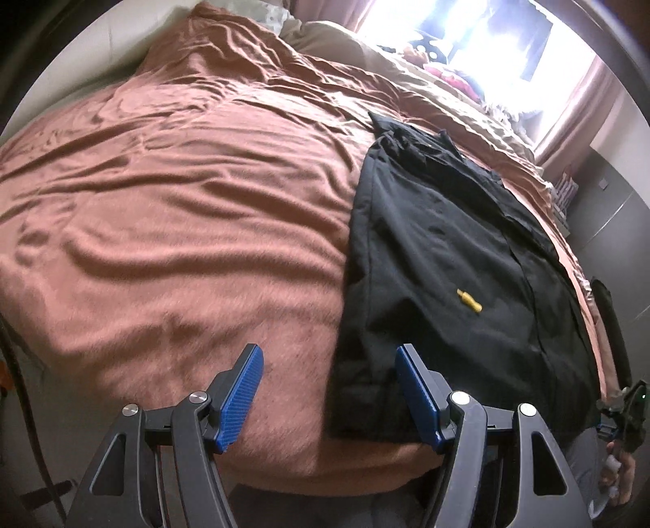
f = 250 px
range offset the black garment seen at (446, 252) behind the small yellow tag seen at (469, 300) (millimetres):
38
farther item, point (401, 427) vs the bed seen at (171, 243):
bed seen at (171, 243)
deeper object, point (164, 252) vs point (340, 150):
point (340, 150)
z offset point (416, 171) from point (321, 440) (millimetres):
233
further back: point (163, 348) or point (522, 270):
point (522, 270)
